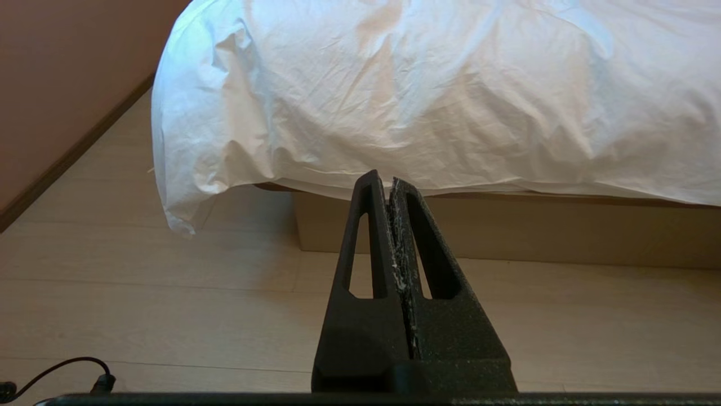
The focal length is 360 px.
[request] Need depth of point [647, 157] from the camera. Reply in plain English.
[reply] About 59.0 cm.
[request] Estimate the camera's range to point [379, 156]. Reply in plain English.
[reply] Maybe 60.9 cm.
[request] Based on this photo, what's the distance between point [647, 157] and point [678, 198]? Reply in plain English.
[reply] It's about 10.5 cm.
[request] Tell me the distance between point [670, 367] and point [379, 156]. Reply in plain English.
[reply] Roughly 81.2 cm.
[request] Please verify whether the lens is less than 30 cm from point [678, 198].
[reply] no
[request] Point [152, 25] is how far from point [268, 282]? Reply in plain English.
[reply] About 147.4 cm, straight-line.
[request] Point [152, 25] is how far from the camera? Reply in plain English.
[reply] Maybe 168.7 cm.
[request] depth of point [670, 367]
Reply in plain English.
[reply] About 80.4 cm from the camera.
